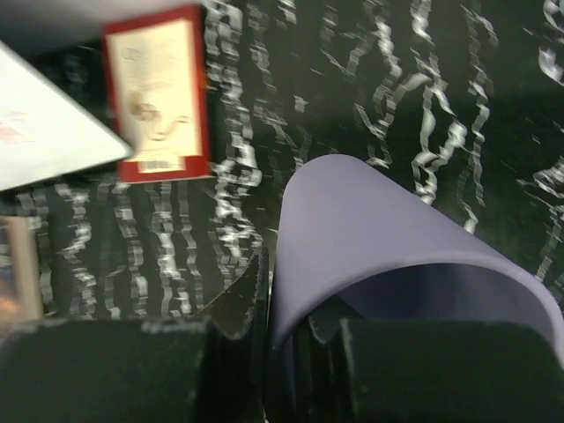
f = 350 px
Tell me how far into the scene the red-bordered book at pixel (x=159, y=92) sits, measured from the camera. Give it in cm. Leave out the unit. 41.5
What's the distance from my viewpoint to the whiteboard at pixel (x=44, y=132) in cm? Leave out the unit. 39.3
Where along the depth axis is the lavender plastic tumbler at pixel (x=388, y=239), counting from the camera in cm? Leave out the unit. 9.5
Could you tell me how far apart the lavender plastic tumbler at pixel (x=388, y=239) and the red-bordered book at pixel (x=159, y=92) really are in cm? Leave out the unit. 39.8
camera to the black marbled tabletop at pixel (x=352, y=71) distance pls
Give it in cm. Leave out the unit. 35.1
